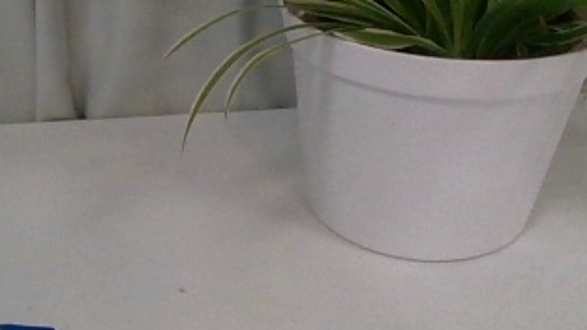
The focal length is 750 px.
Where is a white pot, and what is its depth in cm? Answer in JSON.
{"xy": [434, 141], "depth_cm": 37.9}
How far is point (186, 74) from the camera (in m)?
0.578
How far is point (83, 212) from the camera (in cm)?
47.6
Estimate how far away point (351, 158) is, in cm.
41.1
